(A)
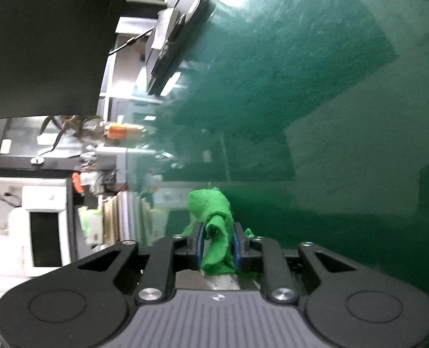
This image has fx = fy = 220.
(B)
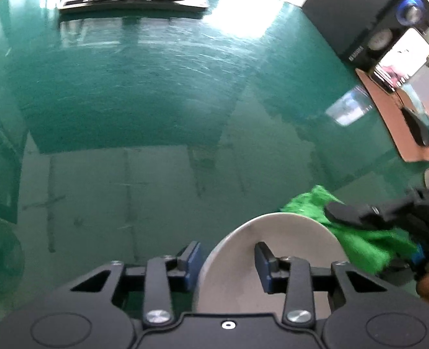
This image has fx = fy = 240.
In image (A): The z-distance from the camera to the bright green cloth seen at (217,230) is 125 mm.
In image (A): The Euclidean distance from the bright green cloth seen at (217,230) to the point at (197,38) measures 246 mm.
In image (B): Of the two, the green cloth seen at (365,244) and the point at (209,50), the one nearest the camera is the green cloth seen at (365,244).
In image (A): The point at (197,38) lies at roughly 255 mm from the camera.
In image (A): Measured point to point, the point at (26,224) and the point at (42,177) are 285 mm apart.
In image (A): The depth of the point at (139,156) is 474 mm.
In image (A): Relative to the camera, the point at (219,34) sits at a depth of 211 mm.
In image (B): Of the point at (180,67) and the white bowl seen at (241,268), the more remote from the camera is the point at (180,67).
